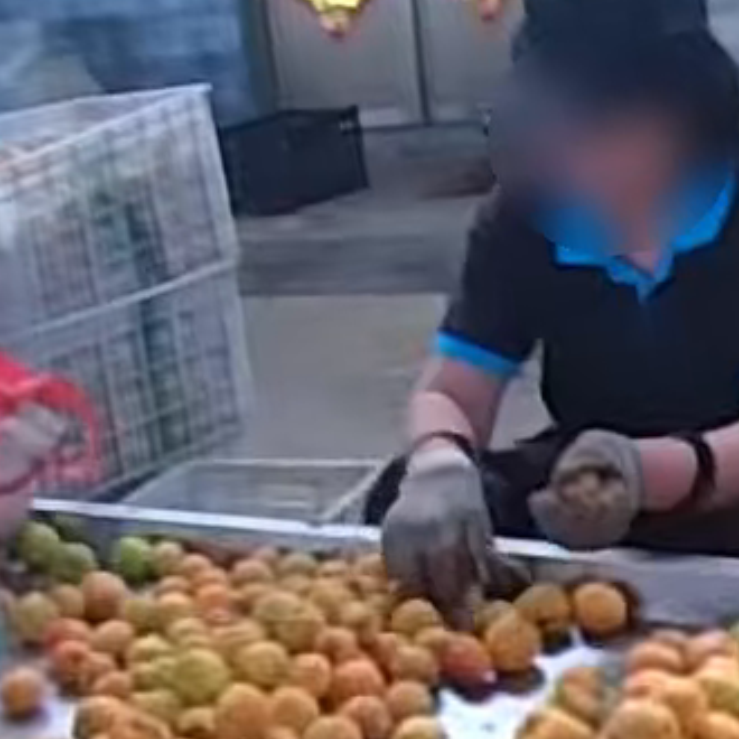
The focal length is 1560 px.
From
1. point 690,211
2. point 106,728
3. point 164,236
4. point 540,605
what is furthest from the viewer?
point 164,236

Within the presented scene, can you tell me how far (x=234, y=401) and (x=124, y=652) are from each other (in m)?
1.25

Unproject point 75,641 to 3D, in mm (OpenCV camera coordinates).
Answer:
(-263, 243, 1371)

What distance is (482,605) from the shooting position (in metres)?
1.33

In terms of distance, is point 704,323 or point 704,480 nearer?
point 704,480

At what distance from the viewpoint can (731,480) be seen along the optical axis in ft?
4.59

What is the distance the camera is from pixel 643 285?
1.65 m

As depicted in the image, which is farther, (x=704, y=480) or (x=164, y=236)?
(x=164, y=236)

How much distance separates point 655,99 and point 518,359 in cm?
33.8

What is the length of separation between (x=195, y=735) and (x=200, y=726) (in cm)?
1.3

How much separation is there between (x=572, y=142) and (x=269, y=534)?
0.49 metres

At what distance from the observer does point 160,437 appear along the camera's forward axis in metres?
2.43

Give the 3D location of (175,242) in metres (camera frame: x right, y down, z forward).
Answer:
(-0.304, -0.198, 2.454)

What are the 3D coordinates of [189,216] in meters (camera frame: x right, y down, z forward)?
(-0.288, -0.244, 2.495)

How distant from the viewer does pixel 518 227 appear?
64.83 inches

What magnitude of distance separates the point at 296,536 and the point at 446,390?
0.812ft

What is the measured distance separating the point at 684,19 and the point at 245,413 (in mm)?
1284

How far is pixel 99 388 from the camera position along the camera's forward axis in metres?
2.33

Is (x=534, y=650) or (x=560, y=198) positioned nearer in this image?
(x=534, y=650)

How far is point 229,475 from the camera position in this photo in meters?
2.48

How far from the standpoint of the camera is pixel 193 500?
2451 mm

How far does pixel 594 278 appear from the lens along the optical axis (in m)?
1.68

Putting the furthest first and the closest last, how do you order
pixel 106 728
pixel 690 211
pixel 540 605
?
pixel 690 211, pixel 540 605, pixel 106 728
